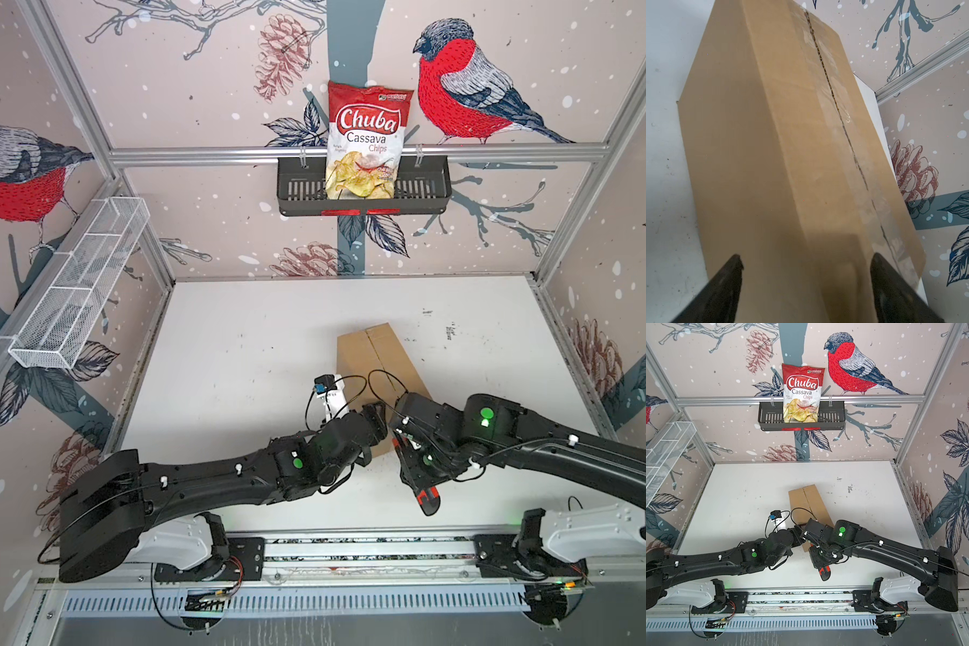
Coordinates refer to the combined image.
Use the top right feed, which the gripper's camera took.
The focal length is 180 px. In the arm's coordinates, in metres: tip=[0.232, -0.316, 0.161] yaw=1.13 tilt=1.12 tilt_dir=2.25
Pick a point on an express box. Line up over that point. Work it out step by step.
Express box: pixel (771, 167)
Spot straight below the gripper: (803, 262)
Offset right in the picture ≈ -0.029 m
Offset up in the picture ≈ 0.040 m
Picture right, in the arm's axes = (cos(yaw), sin(yaw)) = (cos(1.13), sin(1.13)) = (0.427, 0.904)
Picture up, in the arm's axes = (-sin(yaw), cos(yaw)) = (-0.904, 0.427)
Move = offset right × picture right + offset up × picture up = -0.029 × (0.427, 0.904) + 0.040 × (-0.904, 0.427) = (-0.049, -0.009) m
Target = tip + move = (0.232, -0.316) + (-0.049, -0.009) = (0.183, -0.325) m
Distance to move = √((-0.049)² + (-0.009)²) = 0.050 m
Lined up before the move (within 0.02 m)? 0.050 ≥ 0.02, so no
